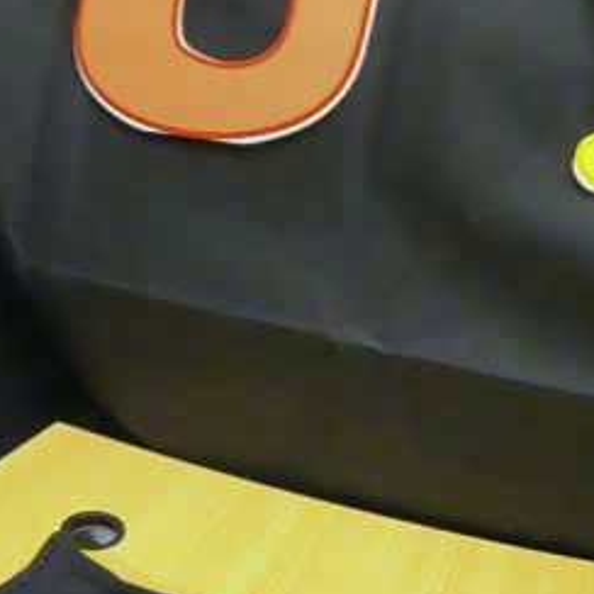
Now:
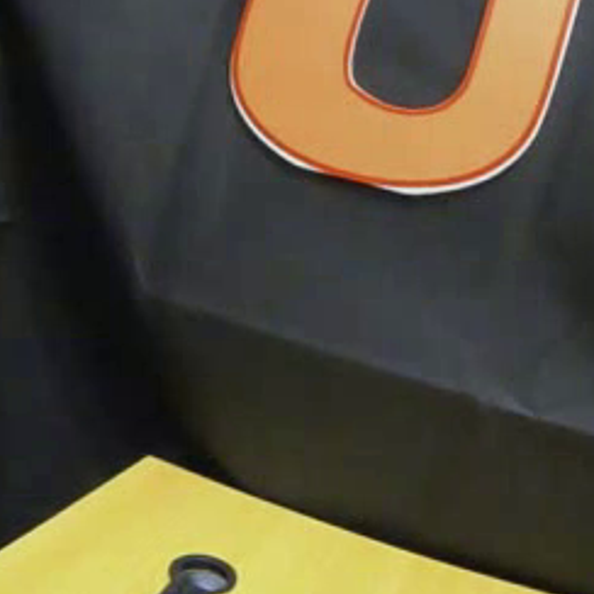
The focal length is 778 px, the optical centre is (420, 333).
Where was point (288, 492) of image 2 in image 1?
[185, 447]
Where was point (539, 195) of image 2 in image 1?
[370, 131]
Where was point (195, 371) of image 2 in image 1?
[83, 338]
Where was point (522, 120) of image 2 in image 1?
[344, 58]
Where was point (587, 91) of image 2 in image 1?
[407, 21]
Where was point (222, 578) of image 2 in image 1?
[112, 532]
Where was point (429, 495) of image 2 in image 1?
[310, 439]
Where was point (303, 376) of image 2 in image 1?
[173, 332]
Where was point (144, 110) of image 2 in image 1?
[5, 97]
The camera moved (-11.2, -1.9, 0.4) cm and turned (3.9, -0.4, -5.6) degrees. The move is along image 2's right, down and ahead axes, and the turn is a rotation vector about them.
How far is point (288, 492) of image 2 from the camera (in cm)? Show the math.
Match in image 1: (185, 447)
Lens distortion: too large to triangulate
Estimated depth ≈ 71.5 cm
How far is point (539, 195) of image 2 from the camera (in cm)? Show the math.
Match in image 1: (370, 131)
Lens distortion: too large to triangulate
Estimated depth ≈ 58.2 cm
